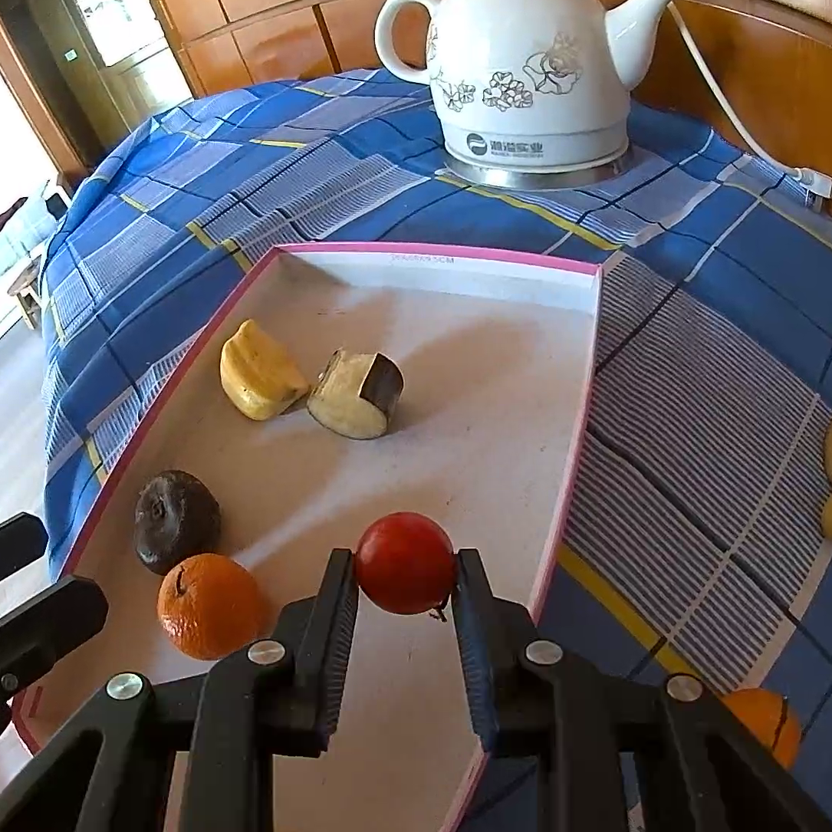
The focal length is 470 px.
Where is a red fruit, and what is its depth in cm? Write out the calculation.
Position in the image: (406, 573)
Opposite edges: (404, 614), (407, 511)
Span in the image = √((407 - 404)² + (614 - 511)²) = 103 px
True span ≈ 2.6 cm
Depth = focal length × true span / span in the image = 470 × 2.6 / 103 = 11.9 cm
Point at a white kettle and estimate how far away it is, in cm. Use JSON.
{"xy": [529, 63], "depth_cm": 21.4}
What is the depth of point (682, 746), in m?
0.051
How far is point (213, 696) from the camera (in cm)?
6.5
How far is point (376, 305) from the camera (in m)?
0.249
